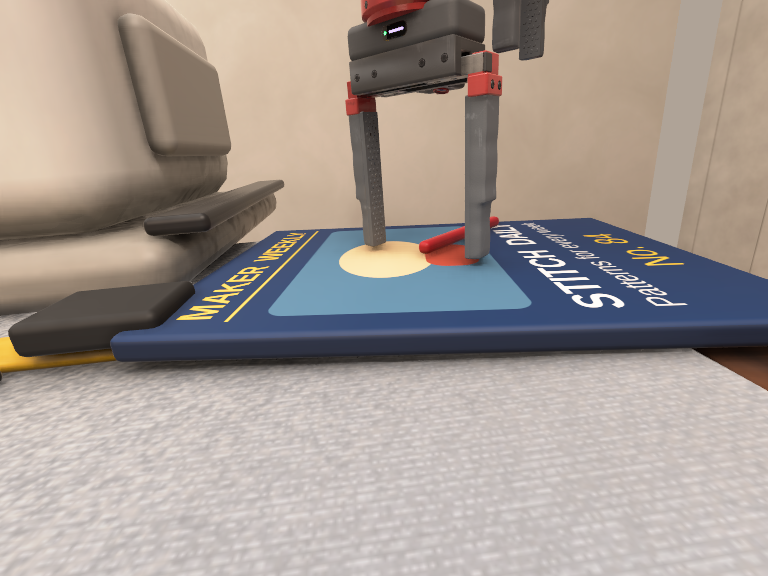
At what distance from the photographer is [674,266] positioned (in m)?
0.238

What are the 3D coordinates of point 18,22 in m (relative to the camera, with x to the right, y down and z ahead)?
(-0.245, -0.178, 0.259)

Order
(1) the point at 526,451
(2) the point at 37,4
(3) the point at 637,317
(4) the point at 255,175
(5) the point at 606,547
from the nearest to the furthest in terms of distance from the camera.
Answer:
1. (5) the point at 606,547
2. (1) the point at 526,451
3. (3) the point at 637,317
4. (2) the point at 37,4
5. (4) the point at 255,175

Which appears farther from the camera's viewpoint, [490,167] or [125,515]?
[490,167]

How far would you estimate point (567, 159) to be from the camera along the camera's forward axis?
1819 millimetres

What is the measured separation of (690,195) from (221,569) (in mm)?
2509

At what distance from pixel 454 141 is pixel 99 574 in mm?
1842

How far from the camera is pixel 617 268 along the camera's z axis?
0.788 ft

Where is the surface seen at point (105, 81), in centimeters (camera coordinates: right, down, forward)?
(-22.3, -16.6, 31.0)

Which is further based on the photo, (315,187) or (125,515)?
(315,187)

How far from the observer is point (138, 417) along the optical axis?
0.506 feet

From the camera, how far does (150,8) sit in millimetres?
402

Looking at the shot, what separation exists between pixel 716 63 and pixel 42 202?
248.6 cm

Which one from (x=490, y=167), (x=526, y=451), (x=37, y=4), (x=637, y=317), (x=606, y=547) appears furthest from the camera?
(x=37, y=4)

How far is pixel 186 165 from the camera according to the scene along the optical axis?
453 millimetres

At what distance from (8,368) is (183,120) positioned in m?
0.292

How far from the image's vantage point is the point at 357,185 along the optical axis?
302mm

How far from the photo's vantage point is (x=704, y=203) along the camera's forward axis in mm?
1886

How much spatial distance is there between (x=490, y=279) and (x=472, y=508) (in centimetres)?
14.8

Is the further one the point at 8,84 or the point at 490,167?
the point at 8,84

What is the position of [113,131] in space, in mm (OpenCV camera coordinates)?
(-222, -128, 317)

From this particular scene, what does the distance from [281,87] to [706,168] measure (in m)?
2.005

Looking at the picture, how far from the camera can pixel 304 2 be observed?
59.61 inches
